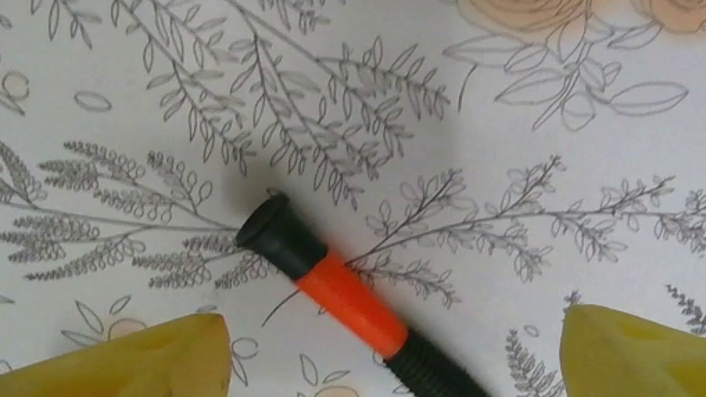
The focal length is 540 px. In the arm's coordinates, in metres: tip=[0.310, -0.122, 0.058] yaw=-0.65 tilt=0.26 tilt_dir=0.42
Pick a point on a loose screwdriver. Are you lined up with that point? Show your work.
Loose screwdriver: at (354, 311)
Going straight down, the gripper lands at: (371, 234)
Error right in the image ≈ -0.006 m
Error up in the image ≈ -0.018 m
Image right, in the arm's axes = (cos(yaw), sin(yaw)) = (cos(-0.65), sin(-0.65)) = (0.796, -0.605)
Image up, in the arm's axes = (-sin(yaw), cos(yaw)) = (0.605, 0.796)
Move = error right · image right + error up · image up = -0.006 · (0.796, -0.605) + (-0.018) · (0.605, 0.796) = (-0.016, -0.011) m
Goal = tip + move = (0.310, -0.122) + (-0.016, -0.011) = (0.294, -0.133) m
Length of the move = √((-0.016)² + (-0.011)²) = 0.019 m
Lined up (within 0.02 m)? 0.019 < 0.02, so yes
